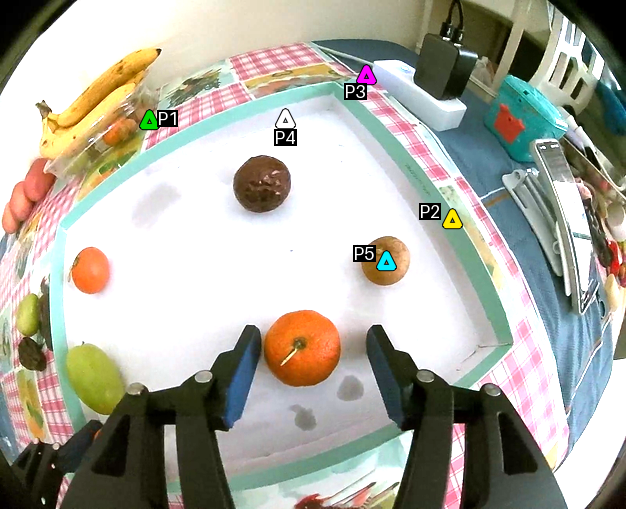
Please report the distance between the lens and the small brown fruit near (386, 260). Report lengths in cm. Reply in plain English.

It's 11.5 centimetres away.

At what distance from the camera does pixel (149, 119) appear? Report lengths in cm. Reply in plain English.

About 21.8 centimetres from the camera.

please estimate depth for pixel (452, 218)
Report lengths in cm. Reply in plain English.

It's about 11.9 centimetres away.

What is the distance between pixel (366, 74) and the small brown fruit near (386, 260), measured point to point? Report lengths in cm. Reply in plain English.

26.9 centimetres or so.

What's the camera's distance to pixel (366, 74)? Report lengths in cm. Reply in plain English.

22.5 centimetres.

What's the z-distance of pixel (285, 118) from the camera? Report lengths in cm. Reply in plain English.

Around 17.4 centimetres.

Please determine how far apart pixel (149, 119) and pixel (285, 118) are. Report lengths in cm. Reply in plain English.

Approximately 21.1 centimetres.

